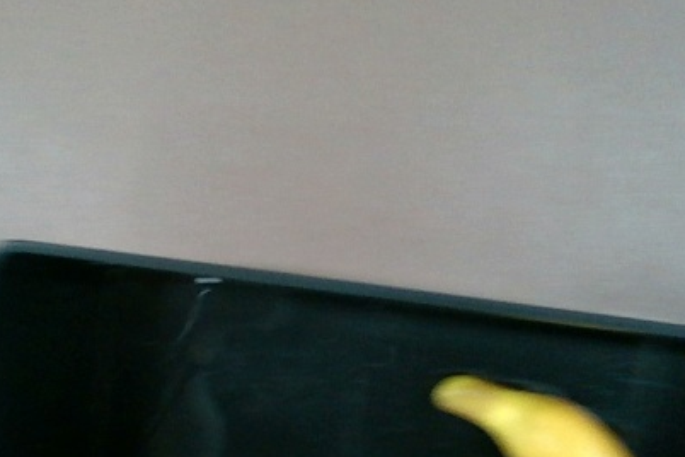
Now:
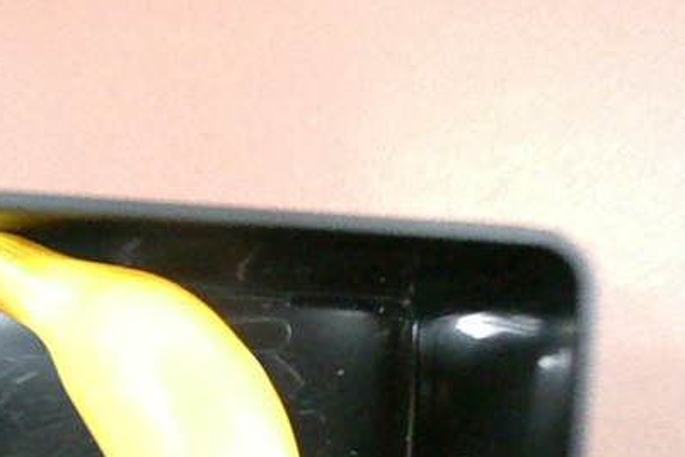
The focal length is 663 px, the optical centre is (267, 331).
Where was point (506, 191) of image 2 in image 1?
out of view
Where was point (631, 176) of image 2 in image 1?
out of view
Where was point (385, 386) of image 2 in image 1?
out of view
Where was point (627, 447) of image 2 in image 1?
out of view
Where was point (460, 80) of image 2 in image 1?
out of view
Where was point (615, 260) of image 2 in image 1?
out of view
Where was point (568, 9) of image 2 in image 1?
out of view
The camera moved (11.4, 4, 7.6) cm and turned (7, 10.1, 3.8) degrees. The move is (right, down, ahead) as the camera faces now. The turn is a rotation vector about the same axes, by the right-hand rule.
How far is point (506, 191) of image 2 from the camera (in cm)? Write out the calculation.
In image 1: out of view, so can't triangulate
Depth: about 24.0 cm
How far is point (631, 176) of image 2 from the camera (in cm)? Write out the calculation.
In image 1: out of view, so can't triangulate
Depth: about 24.3 cm
